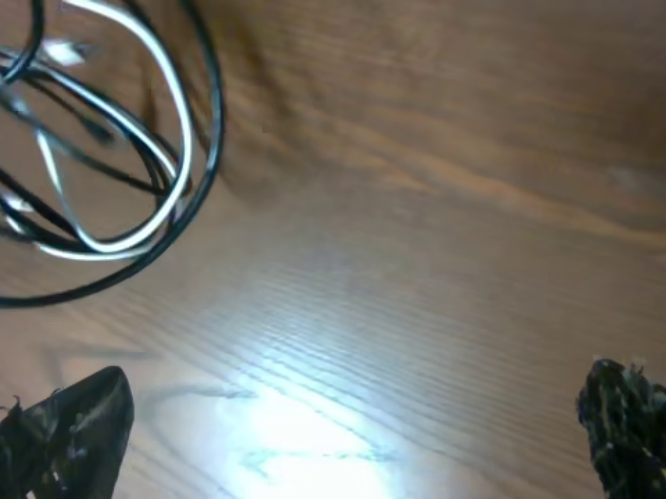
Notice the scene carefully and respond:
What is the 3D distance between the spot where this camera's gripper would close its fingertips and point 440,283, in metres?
0.223

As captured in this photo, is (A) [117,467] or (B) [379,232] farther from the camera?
(B) [379,232]

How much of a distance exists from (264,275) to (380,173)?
0.113 meters

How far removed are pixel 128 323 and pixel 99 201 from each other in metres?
0.103

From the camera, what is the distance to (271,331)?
1.098 ft

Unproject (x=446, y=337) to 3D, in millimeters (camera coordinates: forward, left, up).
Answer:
(304, -77, -60)

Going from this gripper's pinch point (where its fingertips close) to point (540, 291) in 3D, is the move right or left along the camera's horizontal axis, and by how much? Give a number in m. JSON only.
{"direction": "right", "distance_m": 0.133}

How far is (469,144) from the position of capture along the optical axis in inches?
11.94

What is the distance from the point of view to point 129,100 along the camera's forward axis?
370mm

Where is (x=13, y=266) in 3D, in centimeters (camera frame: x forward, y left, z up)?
(39.3, 27.5, -1.5)

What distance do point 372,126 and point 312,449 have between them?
0.236 meters

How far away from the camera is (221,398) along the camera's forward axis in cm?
34.3

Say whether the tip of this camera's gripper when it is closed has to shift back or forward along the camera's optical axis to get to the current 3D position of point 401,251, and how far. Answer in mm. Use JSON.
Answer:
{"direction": "forward", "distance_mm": 218}

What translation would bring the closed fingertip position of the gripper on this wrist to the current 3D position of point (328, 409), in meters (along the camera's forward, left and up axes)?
(0.228, 0.006, -0.080)

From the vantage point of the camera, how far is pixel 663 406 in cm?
7.2

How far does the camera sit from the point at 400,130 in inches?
12.40

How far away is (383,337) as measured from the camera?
1.032 feet

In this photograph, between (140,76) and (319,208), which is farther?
(140,76)

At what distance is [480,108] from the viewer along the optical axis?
30.2 cm

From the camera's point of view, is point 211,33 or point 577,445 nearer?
point 577,445

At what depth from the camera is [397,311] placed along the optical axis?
312 mm

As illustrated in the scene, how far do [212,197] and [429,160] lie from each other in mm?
165

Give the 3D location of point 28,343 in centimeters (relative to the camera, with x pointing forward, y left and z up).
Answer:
(38.8, 25.8, -8.0)

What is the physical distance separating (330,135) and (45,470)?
0.932ft

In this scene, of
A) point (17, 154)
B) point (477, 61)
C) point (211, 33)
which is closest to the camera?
point (477, 61)

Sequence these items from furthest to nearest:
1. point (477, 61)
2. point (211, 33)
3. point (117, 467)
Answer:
1. point (211, 33)
2. point (477, 61)
3. point (117, 467)

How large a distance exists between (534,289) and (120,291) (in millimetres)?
313
